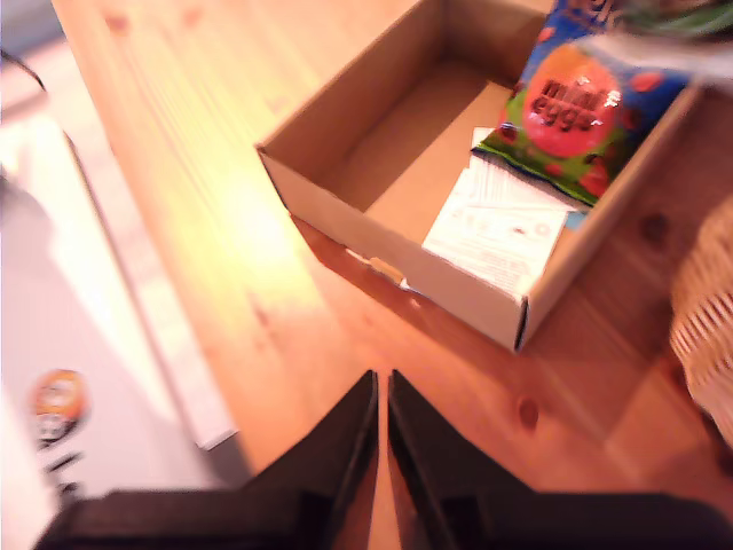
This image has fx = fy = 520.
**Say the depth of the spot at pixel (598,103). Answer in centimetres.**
Around 32.8 cm

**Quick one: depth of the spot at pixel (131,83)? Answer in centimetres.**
Around 48.6 cm

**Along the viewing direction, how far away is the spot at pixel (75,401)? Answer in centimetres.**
Around 31.8 cm

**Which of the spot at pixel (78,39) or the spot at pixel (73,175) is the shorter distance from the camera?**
The spot at pixel (73,175)

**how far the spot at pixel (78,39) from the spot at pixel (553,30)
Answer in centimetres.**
Around 47.0 cm

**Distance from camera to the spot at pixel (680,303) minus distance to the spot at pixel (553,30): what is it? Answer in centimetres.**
Around -7.3 cm

